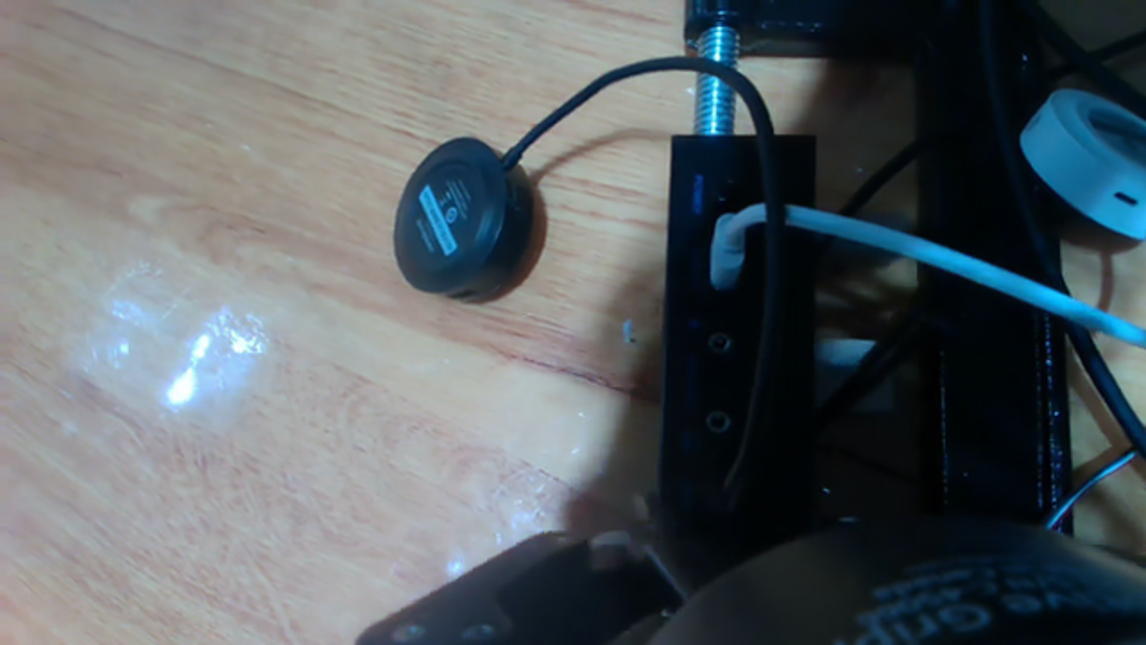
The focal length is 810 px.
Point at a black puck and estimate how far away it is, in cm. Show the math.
Position in the image: (462, 224)
Edge pixels: (448, 296), (482, 142)
Span in pixels = √((482 − 448)² + (296 − 142)²) = 158 px
True span ≈ 5.8 cm
Distance = focal length × true span / span in pixels = 810 × 5.8 / 158 = 29.7 cm
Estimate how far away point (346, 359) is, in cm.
32.5
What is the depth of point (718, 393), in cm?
22.3
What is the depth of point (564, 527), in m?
0.300
